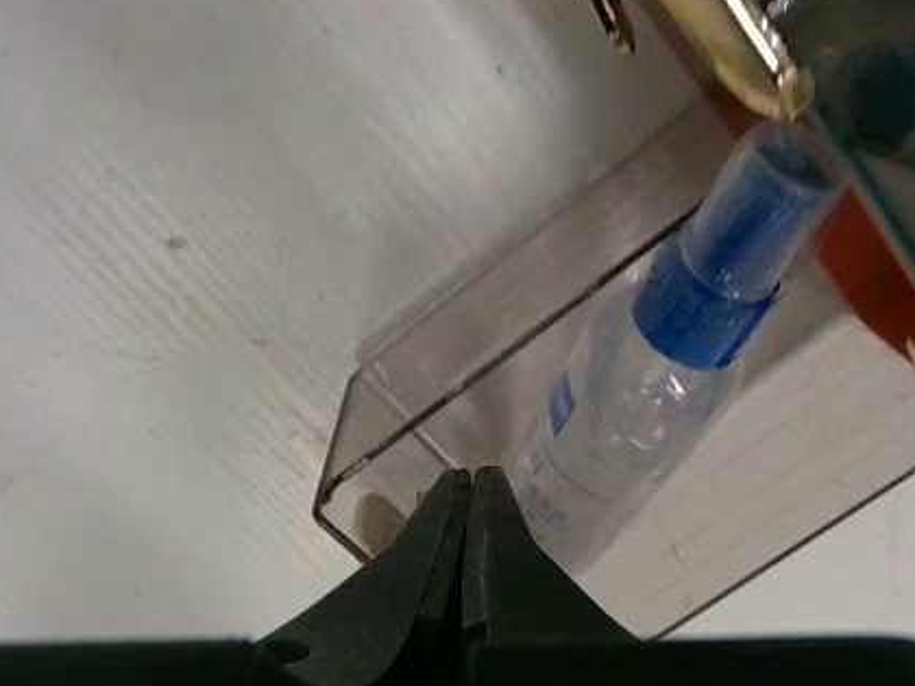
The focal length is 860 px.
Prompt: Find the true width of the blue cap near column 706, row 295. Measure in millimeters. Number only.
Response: 18

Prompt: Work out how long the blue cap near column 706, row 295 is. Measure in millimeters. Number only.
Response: 43

